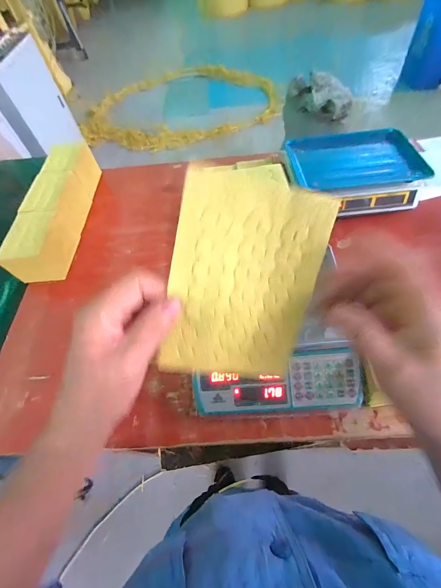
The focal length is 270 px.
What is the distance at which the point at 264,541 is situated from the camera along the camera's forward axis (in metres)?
0.216

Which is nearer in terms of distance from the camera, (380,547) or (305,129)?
(380,547)

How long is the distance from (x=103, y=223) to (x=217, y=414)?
664 mm

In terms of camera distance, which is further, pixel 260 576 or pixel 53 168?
pixel 53 168

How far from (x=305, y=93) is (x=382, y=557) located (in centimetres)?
195.0

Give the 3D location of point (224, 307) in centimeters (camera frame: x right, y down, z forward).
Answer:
(0.4, 1.1, 21.3)

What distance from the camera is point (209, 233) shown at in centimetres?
19.2

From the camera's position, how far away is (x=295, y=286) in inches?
8.84

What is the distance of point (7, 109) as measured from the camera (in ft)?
5.768

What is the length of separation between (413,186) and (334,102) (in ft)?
3.482

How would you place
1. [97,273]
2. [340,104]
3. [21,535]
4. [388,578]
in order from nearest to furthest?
[388,578] < [21,535] < [97,273] < [340,104]

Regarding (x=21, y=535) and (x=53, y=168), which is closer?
(x=21, y=535)

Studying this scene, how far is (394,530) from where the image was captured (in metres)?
0.218

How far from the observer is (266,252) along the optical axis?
0.209 m

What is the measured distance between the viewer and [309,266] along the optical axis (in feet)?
0.714

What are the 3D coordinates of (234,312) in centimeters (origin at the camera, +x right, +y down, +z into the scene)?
(1.1, 1.5, 21.7)

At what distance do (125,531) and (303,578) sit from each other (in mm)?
1247

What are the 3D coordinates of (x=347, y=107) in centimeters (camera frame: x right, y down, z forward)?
(69.0, -101.1, 145.7)

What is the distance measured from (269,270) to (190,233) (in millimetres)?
70

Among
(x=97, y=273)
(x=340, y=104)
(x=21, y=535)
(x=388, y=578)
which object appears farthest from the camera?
(x=340, y=104)

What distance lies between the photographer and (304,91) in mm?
1565

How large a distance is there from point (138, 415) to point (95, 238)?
1.757ft

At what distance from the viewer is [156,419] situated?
20.22 inches
